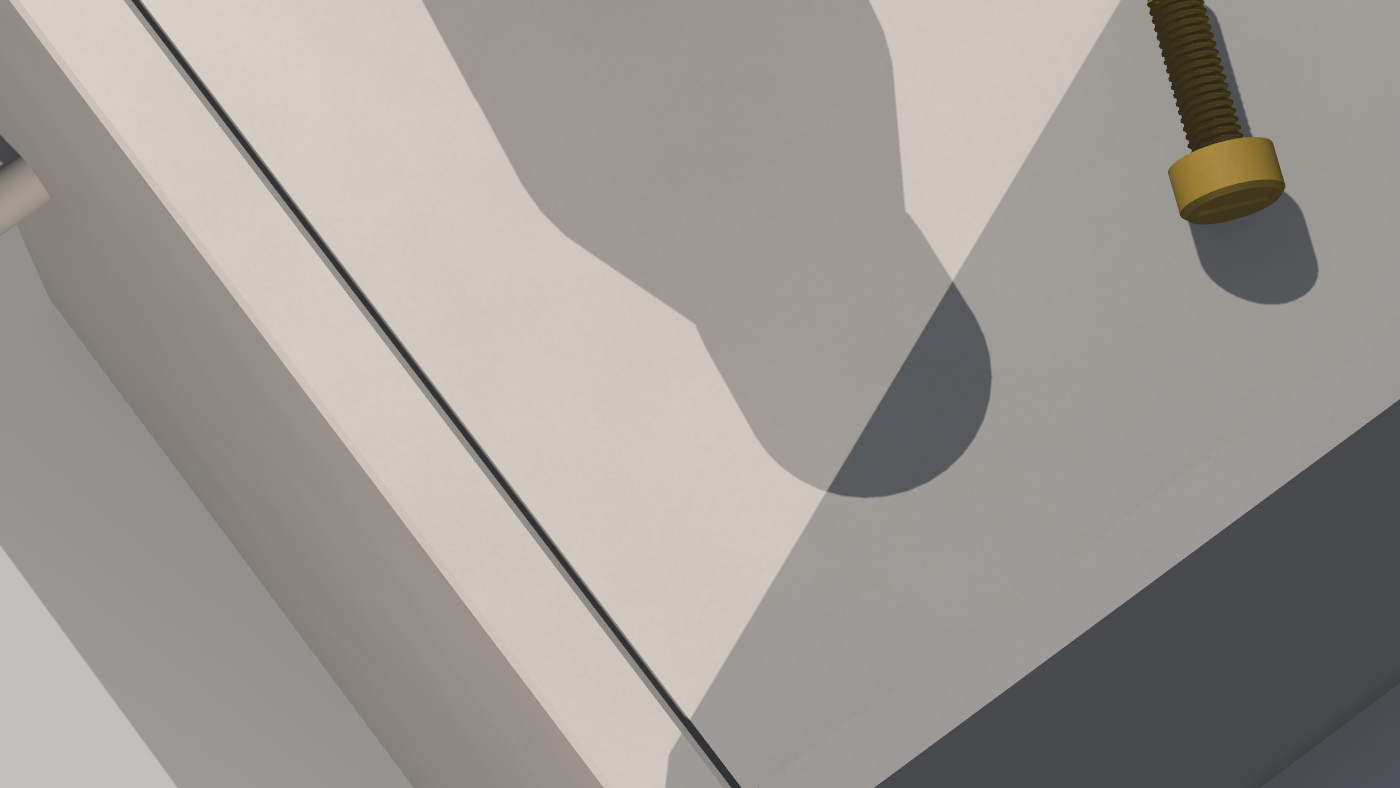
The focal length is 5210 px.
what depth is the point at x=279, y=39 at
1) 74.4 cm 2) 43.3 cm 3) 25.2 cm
1
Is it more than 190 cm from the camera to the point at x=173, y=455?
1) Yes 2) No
2
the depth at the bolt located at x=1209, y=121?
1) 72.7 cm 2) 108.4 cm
1
